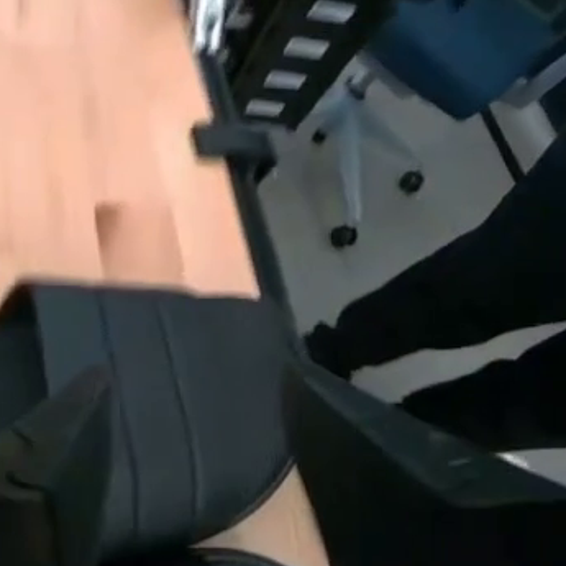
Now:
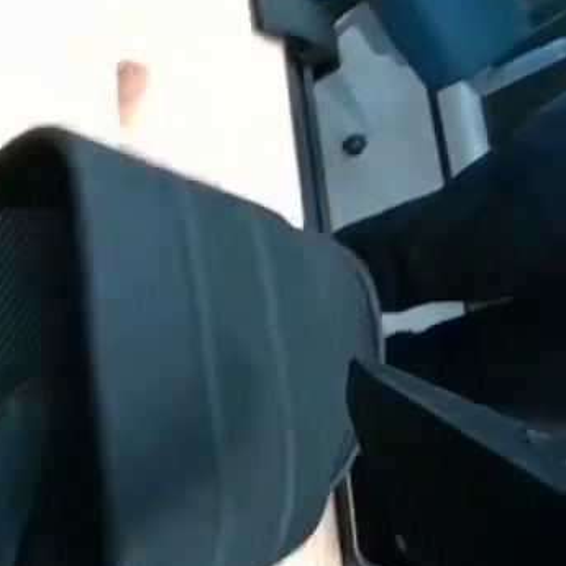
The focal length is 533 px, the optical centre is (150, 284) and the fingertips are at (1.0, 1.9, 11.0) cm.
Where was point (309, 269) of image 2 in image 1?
[215, 323]
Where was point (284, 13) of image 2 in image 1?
[222, 139]
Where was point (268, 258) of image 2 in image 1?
[170, 325]
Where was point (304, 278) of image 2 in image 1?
[209, 329]
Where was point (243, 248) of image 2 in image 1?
[153, 326]
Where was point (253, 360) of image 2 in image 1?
[161, 404]
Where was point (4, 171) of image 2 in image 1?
[5, 303]
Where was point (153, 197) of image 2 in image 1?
[86, 310]
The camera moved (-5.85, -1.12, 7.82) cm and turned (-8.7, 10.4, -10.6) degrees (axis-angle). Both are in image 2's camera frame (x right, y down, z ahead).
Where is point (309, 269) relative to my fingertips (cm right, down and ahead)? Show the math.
Match in image 1: (215, 323)
Lens distortion: small
Without the rotation = (215, 323) rotated by (8.7, -10.4, 10.6) degrees = (118, 244)
Parallax in x = 118 - 309 = -191 px
Pixels from centre = 118 - 150 = -32 px
Depth = (focal length * move right - pixels from centre * move ahead) / parallax = (533 * (-5.85) - (-32) * 7.82) / (-191) = (-3118.05 - (-250.24)) / (-191) = -2867.81 / (-191) = 15.0 cm
Right of the camera = (x - centre x) * depth / focal length = (309 - 150) * 15.0 / 533 = 4.5 cm
Down from the camera = (y - centre y) * depth / focal length = (269 - 284) * 15.0 / 533 = -0.4 cm
Offset = (right, down, depth) - fingertips = (4.5, -0.4, 15.0) - (1.0, 1.9, 11.0) = (3.5, -2.3, 4.0) cm
Between the fingers? no
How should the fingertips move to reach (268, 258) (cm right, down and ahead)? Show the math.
Match in image 1: (170, 325)
Lens distortion: small
Without the rotation = (170, 325) rotated by (8.7, -10.4, 10.6) degrees = (73, 238)
Parallax in x = 73 - 268 = -195 px
Pixels from centre = 73 - 150 = -77 px
Depth = (focal length * move right - pixels from centre * move ahead) / parallax = (533 * (-5.85) - (-77) * 7.82) / (-195) = (-3118.05 - (-602.14)) / (-195) = -2515.91 / (-195) = 12.9 cm
Right of the camera = (x - centre x) * depth / focal length = (268 - 150) * 12.9 / 533 = 2.9 cm
Down from the camera = (y - centre y) * depth / focal length = (258 - 284) * 12.9 / 533 = -0.6 cm
Offset = (right, down, depth) - fingertips = (2.9, -0.6, 12.9) - (1.0, 1.9, 11.0) = (1.9, -2.5, 1.9) cm
Between the fingers? no
